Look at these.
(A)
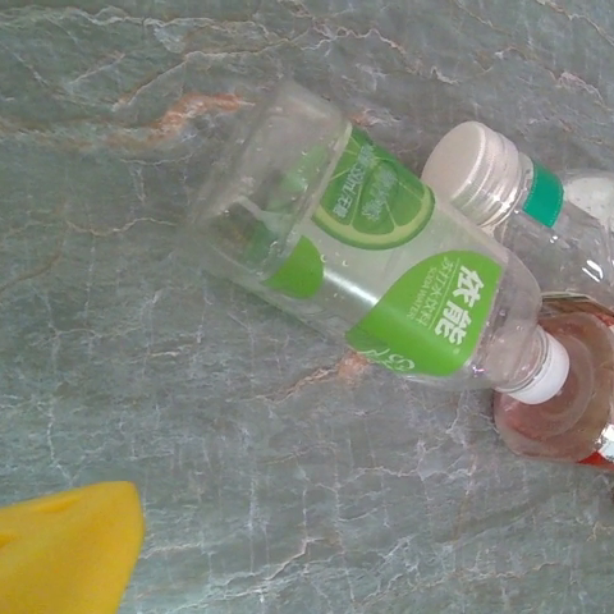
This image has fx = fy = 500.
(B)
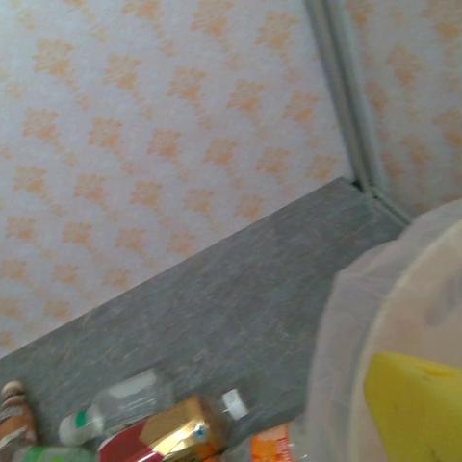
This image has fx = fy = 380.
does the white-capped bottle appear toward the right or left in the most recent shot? left
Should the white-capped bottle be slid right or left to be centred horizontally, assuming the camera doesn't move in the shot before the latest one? left
